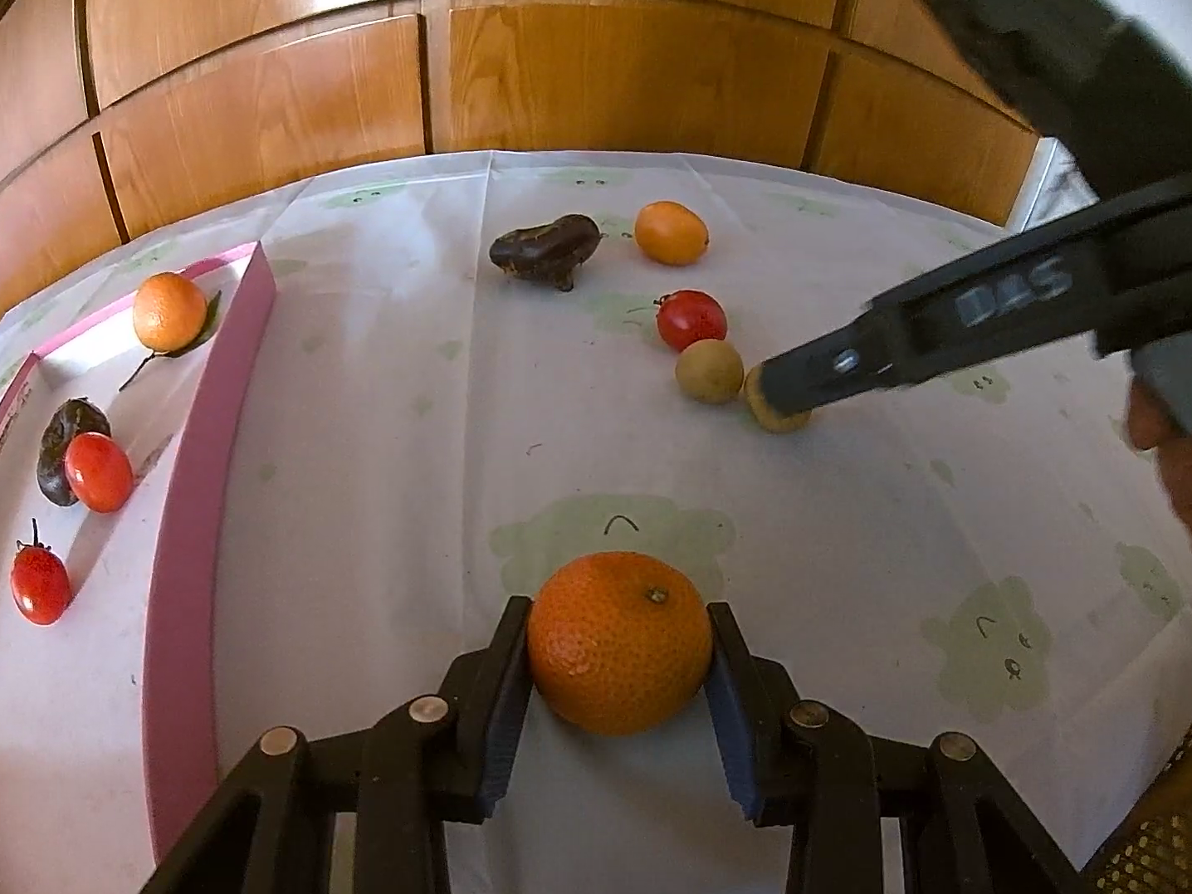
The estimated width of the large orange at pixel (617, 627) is 3.6 centimeters.
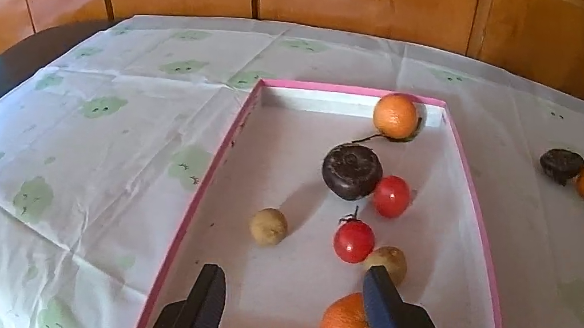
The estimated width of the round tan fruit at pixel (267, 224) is 2.3 centimeters.
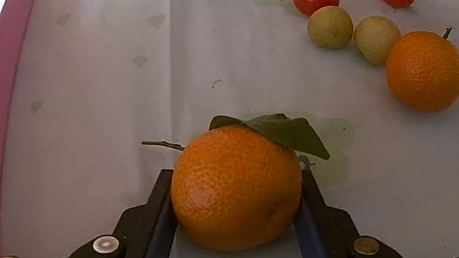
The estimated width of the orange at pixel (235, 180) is 3.8 centimeters.
